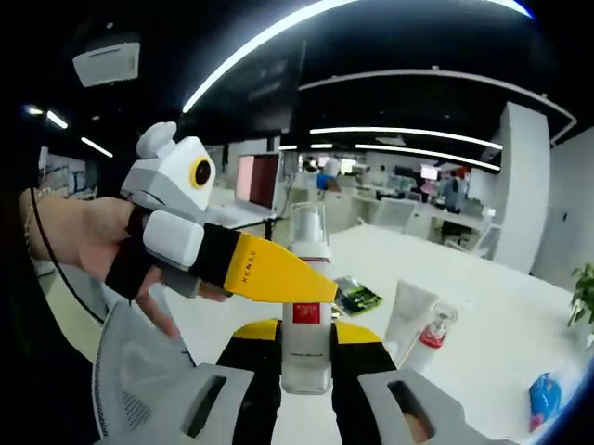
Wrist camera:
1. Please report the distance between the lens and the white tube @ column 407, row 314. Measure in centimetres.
Roughly 22.2 centimetres
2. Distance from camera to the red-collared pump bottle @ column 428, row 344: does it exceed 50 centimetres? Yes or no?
No
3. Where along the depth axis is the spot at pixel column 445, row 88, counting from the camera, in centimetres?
Roughly 196.3 centimetres
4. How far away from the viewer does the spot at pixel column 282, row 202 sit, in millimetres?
Roughly 4040 millimetres
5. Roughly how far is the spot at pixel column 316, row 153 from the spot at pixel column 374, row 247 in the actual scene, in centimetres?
Roughly 523.1 centimetres
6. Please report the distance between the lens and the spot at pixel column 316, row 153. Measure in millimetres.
Roughly 5521 millimetres
